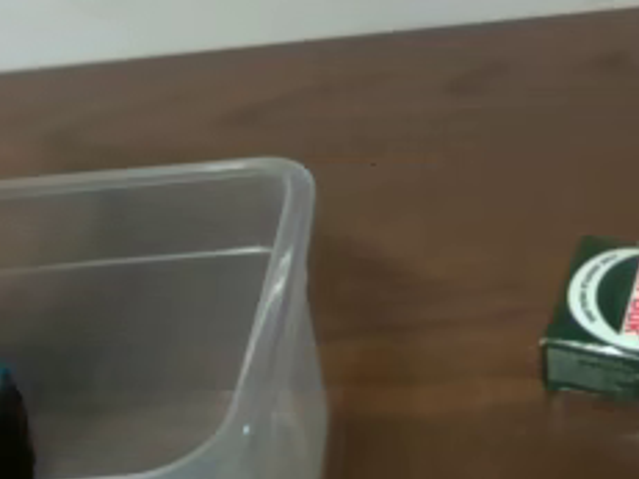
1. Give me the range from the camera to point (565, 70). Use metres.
Approx. 0.515 metres.
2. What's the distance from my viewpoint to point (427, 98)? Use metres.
Approx. 0.516 metres.
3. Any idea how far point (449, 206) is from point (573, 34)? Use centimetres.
Approx. 19.8 centimetres.
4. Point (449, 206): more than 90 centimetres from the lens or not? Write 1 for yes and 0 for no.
0
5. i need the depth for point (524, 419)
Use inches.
Approx. 12.4 inches.
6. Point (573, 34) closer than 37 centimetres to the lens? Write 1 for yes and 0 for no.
0
